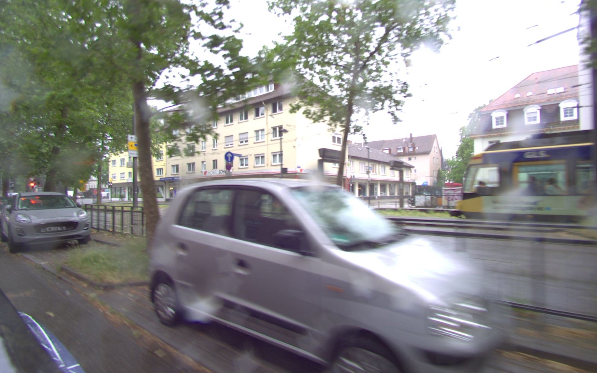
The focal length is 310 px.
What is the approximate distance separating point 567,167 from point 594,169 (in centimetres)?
221

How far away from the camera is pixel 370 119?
44.4 feet

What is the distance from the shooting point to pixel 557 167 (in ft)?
35.5

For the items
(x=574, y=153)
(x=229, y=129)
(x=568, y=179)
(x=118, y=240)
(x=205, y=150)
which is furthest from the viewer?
(x=205, y=150)

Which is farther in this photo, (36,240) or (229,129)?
(229,129)

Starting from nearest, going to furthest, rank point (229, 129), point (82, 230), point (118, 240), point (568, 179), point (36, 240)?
point (36, 240) < point (82, 230) < point (118, 240) < point (568, 179) < point (229, 129)

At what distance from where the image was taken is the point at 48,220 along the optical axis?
26.3 ft

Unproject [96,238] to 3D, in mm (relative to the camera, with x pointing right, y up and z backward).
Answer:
(-6135, -1610, -9656)

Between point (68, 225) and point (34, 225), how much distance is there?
751mm

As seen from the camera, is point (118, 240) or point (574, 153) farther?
point (574, 153)

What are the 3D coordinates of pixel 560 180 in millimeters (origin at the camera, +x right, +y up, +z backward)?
(9290, 163, -10805)

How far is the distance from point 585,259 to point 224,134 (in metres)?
36.1

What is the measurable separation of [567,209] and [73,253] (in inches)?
597

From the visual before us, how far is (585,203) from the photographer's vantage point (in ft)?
33.8

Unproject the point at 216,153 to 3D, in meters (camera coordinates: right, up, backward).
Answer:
(-10.13, 4.09, -40.85)

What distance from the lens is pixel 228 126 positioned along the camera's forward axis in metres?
39.4

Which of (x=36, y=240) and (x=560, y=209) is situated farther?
(x=560, y=209)

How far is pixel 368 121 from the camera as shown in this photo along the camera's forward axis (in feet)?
43.9

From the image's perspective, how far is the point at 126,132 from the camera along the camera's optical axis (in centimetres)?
3427

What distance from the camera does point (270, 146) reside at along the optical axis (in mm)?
34661

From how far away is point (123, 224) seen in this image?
31.6ft

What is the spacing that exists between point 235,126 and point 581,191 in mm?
33649

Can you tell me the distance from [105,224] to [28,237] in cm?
283
